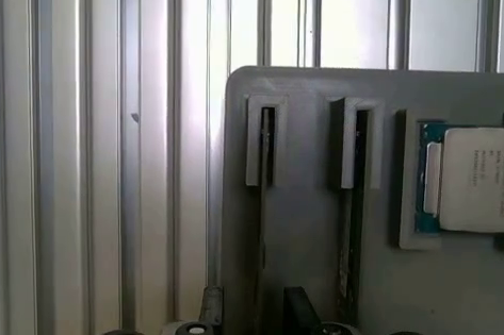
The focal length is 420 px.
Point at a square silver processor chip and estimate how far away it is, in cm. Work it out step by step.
Position in the image: (489, 169)
Edge pixels: (485, 232), (491, 128)
Size in the image = √((491 − 485)² + (232 − 128)²) = 104 px
Physical size ≈ 4.2 cm
Depth = focal length × physical size ÷ size in the image = 420 × 4.2 ÷ 104 = 17.0 cm
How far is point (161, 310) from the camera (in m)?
0.196
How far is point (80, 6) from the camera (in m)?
0.189
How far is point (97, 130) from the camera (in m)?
0.193
